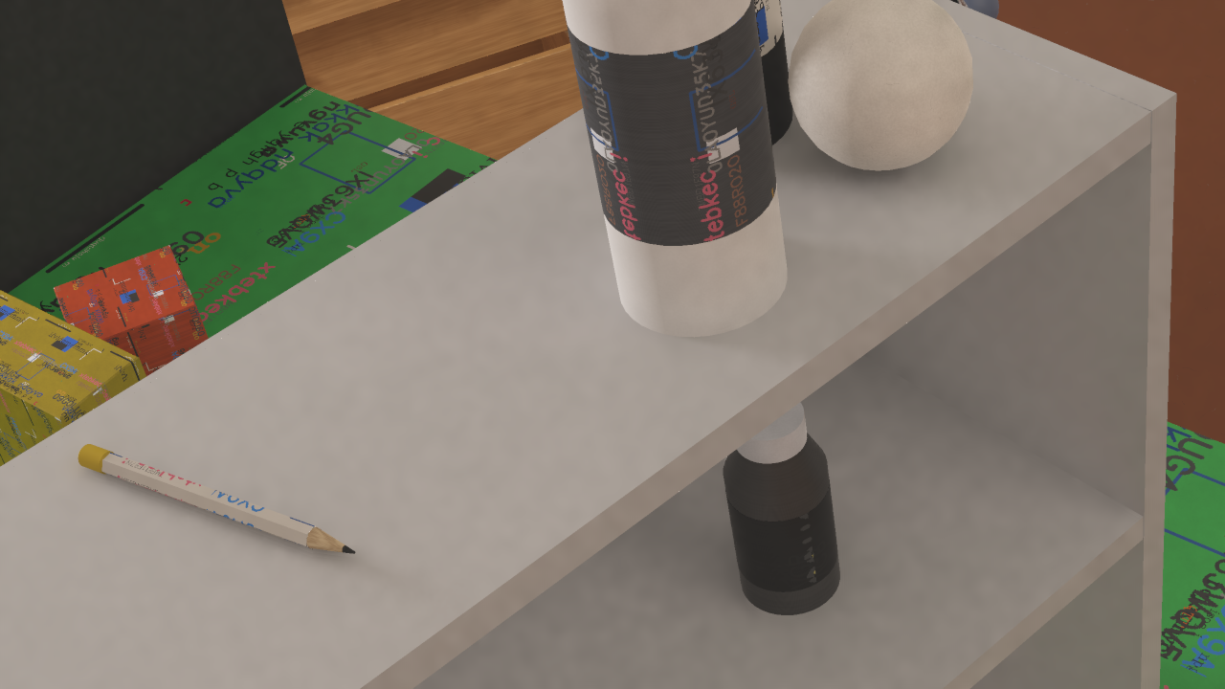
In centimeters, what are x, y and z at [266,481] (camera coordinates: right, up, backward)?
(-11.5, -4.6, -68.8)

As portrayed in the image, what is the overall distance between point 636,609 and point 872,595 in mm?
103

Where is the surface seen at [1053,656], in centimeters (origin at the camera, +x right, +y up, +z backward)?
(21.9, -15.5, -102.6)

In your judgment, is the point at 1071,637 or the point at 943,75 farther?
the point at 1071,637

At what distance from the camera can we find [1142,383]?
858mm

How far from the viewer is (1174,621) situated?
1152 mm

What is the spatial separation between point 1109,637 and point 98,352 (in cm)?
51.8

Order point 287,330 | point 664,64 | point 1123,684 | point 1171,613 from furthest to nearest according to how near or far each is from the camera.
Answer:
point 1171,613, point 1123,684, point 287,330, point 664,64

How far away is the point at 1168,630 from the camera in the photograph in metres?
1.15

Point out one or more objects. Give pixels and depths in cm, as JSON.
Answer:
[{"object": "bottle", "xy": [783, 518], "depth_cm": 85.5}, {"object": "pencil", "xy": [209, 500], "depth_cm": 67.4}]

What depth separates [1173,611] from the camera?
45.60 inches

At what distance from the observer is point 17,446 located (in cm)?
107.6

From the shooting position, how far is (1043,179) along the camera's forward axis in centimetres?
74.7

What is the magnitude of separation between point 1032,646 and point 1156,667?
73 mm

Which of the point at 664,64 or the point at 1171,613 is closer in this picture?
the point at 664,64

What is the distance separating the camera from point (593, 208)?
0.78 metres

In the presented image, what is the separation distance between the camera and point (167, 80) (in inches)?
64.04

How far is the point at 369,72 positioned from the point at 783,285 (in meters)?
1.96
